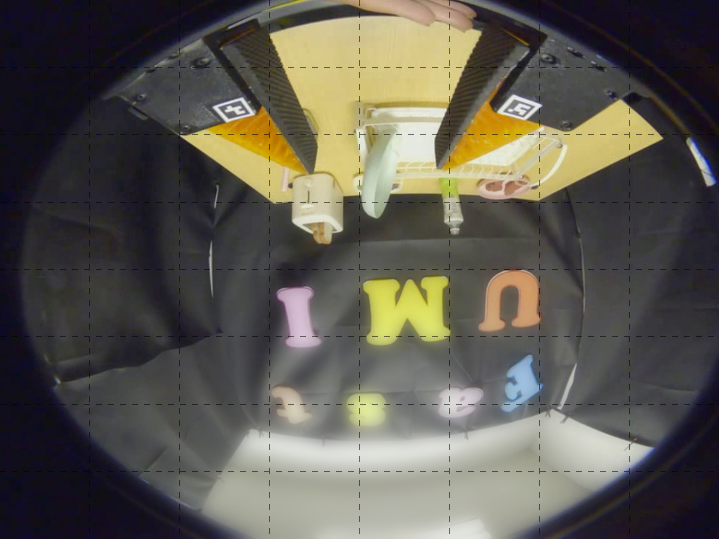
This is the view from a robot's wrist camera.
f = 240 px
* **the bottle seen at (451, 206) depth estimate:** 690 millimeters
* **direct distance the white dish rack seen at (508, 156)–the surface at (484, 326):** 768 millimeters
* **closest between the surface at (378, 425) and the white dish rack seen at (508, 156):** The white dish rack seen at (508, 156)
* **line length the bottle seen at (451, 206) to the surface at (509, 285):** 507 millimeters
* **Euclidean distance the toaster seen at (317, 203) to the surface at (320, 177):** 95 millimeters
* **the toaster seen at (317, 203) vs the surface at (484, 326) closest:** The toaster seen at (317, 203)
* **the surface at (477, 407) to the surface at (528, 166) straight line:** 1192 millimeters
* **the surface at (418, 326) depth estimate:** 944 millimeters
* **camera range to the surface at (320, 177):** 655 millimeters
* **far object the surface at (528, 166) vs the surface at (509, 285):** The surface at (509, 285)
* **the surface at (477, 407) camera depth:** 893 millimeters
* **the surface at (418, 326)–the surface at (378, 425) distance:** 649 millimeters
